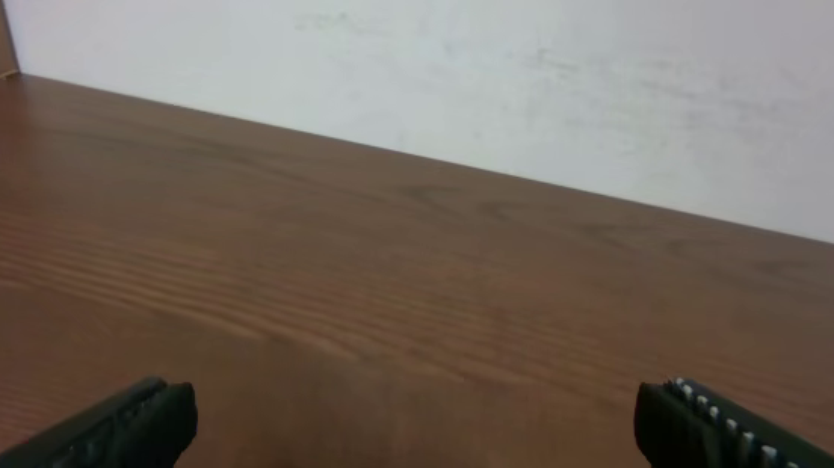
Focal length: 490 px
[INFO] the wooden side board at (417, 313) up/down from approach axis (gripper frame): down by 153 millimetres
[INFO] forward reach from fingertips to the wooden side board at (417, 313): 248 millimetres
